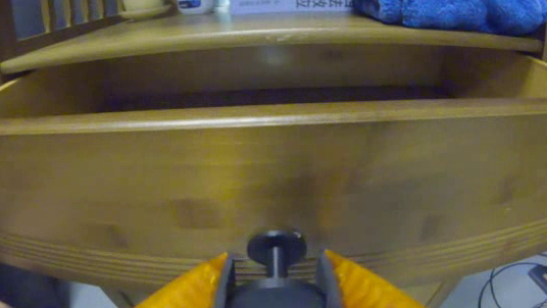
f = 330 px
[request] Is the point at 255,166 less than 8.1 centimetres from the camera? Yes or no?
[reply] No.
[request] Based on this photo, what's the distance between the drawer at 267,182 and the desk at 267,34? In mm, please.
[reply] About 149 millimetres.
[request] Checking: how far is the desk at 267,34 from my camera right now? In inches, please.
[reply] About 9.2 inches.
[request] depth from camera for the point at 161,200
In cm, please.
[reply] About 14.7 centimetres.
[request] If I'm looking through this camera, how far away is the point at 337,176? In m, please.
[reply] About 0.140 metres.
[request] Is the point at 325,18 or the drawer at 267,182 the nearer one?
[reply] The drawer at 267,182.
